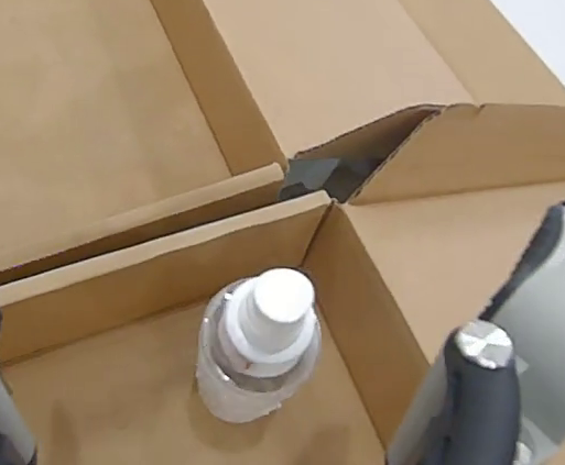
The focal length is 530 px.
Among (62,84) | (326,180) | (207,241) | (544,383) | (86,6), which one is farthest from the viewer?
(86,6)

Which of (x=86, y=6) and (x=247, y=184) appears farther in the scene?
(x=86, y=6)

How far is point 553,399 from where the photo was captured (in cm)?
8.9

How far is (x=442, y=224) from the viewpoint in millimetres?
255

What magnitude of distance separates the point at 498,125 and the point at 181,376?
191 mm

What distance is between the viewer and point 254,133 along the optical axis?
0.258 m

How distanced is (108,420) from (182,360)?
0.140 feet

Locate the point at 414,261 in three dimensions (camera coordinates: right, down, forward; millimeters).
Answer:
(55, 12, 231)

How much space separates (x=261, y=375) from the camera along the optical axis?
0.523ft

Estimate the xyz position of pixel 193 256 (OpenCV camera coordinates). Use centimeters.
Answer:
(-3.9, 1.0, 22.4)

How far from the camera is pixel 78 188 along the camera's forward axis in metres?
0.288

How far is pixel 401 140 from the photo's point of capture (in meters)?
0.228

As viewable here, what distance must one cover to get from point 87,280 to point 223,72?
0.135 metres

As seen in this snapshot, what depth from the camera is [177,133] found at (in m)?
0.312

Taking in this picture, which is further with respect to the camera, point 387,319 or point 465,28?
point 465,28

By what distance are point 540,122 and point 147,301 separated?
0.213 metres

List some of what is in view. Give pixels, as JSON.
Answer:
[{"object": "small clear bottle", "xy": [260, 346]}]

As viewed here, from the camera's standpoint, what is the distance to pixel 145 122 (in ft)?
1.025
